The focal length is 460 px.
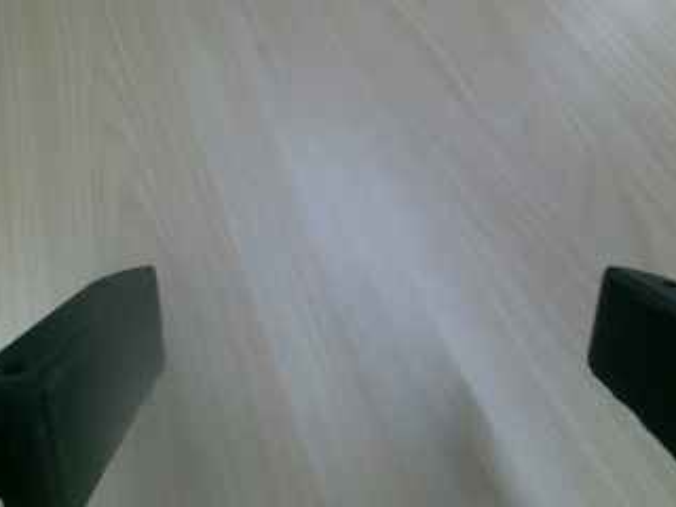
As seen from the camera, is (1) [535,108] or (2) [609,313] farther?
(1) [535,108]

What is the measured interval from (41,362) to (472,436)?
0.128 m

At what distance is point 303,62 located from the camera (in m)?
0.220

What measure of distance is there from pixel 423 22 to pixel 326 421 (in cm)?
19.2

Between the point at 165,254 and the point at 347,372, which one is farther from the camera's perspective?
the point at 165,254

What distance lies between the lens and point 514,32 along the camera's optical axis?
0.725 feet

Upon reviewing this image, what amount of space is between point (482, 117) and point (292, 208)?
0.303 feet

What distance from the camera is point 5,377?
57 millimetres

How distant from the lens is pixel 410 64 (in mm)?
216

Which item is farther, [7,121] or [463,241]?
[7,121]

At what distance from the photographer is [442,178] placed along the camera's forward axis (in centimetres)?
18.9

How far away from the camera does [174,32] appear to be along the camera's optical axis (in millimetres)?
233

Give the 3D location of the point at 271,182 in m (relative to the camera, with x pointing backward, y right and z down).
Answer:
(-0.192, -0.028, -0.030)

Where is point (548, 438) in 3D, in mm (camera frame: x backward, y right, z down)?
(-146, 67, 59)

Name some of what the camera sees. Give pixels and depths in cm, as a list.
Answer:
- table (362, 212): 18.4 cm

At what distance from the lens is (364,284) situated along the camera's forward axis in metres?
0.171

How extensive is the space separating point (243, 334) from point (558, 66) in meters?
0.183

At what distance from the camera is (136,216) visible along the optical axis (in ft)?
0.615
